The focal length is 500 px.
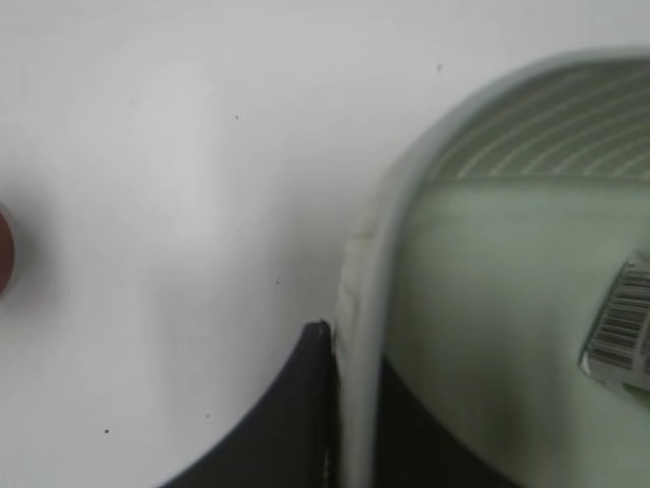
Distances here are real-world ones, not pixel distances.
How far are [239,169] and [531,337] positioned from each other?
5.23 inches

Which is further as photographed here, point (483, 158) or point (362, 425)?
point (483, 158)

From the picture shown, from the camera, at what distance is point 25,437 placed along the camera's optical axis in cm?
21.1

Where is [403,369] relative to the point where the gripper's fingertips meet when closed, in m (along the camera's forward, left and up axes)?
(0.054, -0.024, -0.016)

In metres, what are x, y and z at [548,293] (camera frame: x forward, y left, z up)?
(0.185, -0.082, -0.023)

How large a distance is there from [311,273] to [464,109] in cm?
9.3

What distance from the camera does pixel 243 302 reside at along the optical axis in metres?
0.216

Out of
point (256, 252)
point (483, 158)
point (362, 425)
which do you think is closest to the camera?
point (362, 425)

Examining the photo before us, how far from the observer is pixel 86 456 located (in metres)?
0.214

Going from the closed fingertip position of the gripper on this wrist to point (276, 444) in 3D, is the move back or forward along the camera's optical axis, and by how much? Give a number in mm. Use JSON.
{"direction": "back", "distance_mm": 49}

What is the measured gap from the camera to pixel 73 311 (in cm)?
21.0

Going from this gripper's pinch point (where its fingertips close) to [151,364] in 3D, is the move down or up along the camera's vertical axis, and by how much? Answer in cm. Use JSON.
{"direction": "down", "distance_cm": 2.5}

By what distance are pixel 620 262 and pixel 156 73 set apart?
0.649ft

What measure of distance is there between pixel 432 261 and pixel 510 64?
101mm

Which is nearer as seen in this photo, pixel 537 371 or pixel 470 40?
pixel 537 371

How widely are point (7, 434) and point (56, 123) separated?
0.431 feet

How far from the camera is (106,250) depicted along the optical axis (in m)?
0.210

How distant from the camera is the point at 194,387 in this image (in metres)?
0.216

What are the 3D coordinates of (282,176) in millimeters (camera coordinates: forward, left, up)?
(214, 19, 23)

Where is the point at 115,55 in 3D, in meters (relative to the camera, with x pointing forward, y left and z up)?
(0.205, 0.087, 0.071)

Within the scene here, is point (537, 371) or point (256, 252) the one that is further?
point (256, 252)

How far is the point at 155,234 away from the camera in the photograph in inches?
8.31

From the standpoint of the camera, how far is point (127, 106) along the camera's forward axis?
20.7 cm

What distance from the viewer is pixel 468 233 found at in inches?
7.11

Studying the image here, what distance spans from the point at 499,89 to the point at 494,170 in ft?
0.120

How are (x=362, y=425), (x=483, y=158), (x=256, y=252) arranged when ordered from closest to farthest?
(x=362, y=425), (x=483, y=158), (x=256, y=252)

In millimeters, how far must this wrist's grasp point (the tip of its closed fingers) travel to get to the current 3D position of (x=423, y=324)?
65
